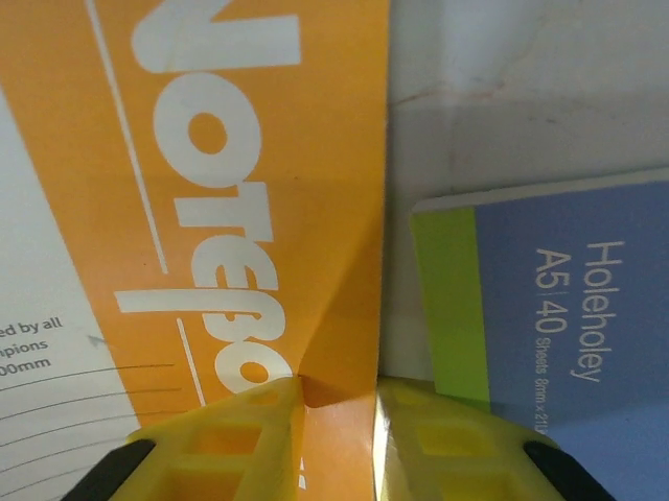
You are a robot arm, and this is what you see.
### How much distance separates the camera from pixel 29,154? Roughly is fine.
3 inches

### quick check: pixel 39,362 or pixel 531,277 closer to cam?
Pixel 531,277

### From this vantage point, how far off is pixel 649,168? Roughly is fine.
2 inches

### What is the depth value of pixel 615,461? Roughly is fine.
3 inches

